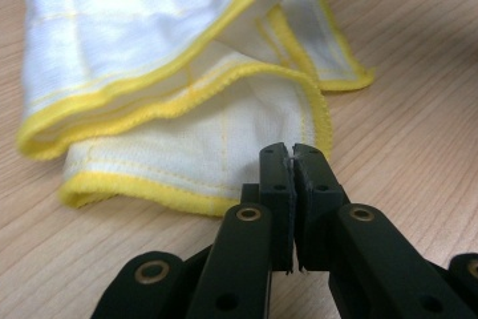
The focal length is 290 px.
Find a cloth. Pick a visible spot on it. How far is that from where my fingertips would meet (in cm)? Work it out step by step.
Where the fingertips would meet: pixel (287, 164), depth: about 11.2 cm
Cloth: pixel (174, 83), depth: about 9.3 cm
Forward = object depth - fingertip depth = 9.3 - 11.2 = -1.9 cm
Right of the fingertips: about -3.8 cm
Down from the fingertips: about -2.7 cm
Total distance = sqrt(forward^2 + right^2 + down^2) = sqrt((-1.9)^2 + (-3.8)^2 + (-2.7)^2) = 5.0 cm
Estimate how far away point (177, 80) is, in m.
0.09
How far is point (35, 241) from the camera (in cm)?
10.0
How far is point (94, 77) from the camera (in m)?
0.09
